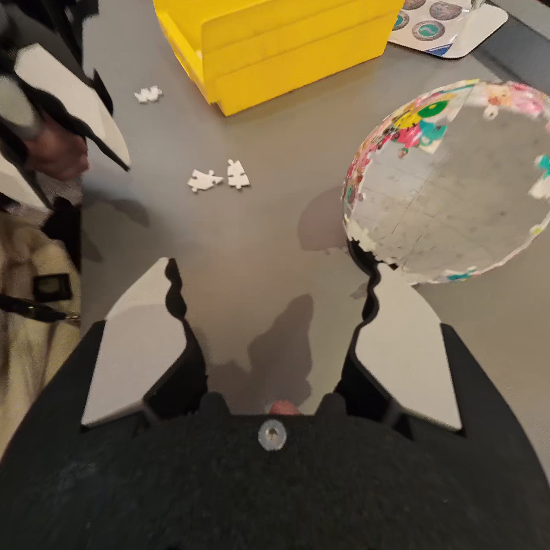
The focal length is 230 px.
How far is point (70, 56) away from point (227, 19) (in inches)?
6.10

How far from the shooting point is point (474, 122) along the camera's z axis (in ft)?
0.368

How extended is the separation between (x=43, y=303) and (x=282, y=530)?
0.300 metres

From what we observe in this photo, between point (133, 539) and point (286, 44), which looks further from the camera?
point (286, 44)

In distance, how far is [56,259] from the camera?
0.252 metres

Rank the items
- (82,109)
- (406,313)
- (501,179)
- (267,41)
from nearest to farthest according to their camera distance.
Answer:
(406,313) < (501,179) < (82,109) < (267,41)

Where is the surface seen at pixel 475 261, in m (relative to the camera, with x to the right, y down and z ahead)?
(0.118, -0.008, 0.137)

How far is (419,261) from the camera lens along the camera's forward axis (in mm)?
152

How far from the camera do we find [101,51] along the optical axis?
0.410m

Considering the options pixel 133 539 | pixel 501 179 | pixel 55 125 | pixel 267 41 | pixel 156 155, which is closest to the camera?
pixel 133 539

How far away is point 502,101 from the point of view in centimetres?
11.2

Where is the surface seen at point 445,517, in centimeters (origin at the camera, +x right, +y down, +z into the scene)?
(2.9, 4.1, 3.9)

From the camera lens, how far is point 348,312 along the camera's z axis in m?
0.212

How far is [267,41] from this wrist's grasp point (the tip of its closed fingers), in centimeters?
28.2

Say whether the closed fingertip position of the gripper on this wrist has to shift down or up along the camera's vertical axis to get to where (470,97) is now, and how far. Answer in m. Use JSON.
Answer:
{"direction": "up", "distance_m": 0.079}

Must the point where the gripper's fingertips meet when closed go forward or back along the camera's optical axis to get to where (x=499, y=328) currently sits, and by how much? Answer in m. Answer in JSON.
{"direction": "forward", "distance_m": 0.056}

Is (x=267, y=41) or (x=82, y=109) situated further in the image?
(x=267, y=41)

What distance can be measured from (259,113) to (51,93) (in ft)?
0.777

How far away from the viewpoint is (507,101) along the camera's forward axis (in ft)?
0.366

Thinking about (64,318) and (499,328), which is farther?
(64,318)

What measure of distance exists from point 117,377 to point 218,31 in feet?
1.062

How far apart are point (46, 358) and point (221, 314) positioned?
160 mm

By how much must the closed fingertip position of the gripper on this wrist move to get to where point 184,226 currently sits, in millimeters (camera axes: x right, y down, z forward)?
(-102, -44, 117)

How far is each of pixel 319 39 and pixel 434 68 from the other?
0.184 m

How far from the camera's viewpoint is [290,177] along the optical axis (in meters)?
0.277

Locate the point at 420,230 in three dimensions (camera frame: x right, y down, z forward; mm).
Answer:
(87, -27, 139)

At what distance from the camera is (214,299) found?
22.5 cm
